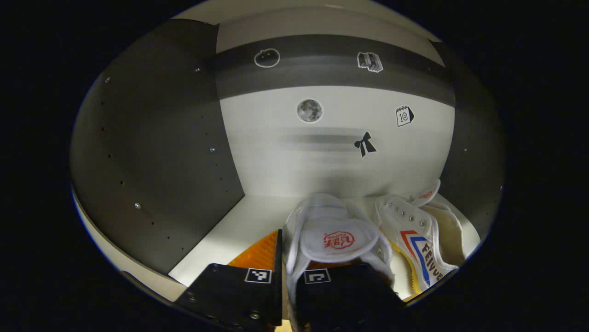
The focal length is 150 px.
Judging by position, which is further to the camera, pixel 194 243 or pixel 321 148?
pixel 321 148

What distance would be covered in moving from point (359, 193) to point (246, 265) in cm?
25.3

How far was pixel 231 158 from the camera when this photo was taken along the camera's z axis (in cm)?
25.3

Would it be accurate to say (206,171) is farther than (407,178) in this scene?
No

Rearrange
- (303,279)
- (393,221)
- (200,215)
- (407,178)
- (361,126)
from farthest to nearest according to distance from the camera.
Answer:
(407,178)
(361,126)
(200,215)
(393,221)
(303,279)

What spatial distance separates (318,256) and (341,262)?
0.02 m

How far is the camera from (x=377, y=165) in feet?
0.76

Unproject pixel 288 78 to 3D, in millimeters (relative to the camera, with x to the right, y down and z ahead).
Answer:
(-7, -144, 173)

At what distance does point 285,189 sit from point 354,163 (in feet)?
0.46

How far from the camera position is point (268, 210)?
9.99 inches

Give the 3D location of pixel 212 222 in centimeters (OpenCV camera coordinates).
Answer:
(-12.7, 9.6, 19.1)

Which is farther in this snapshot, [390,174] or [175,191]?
[390,174]

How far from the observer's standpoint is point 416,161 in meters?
0.21

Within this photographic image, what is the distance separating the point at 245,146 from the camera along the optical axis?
241mm

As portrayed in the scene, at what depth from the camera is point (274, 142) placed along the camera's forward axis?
0.760ft

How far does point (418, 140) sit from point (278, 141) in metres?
0.25

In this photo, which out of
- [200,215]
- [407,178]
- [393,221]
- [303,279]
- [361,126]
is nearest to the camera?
[303,279]

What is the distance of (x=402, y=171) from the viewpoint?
0.752 ft

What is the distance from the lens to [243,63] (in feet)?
0.53

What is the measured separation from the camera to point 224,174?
23.2cm

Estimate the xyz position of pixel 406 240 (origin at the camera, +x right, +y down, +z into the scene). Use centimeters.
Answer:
(11.2, 8.2, 9.7)

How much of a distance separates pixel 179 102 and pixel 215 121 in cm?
8.1

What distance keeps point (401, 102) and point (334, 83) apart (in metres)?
0.12
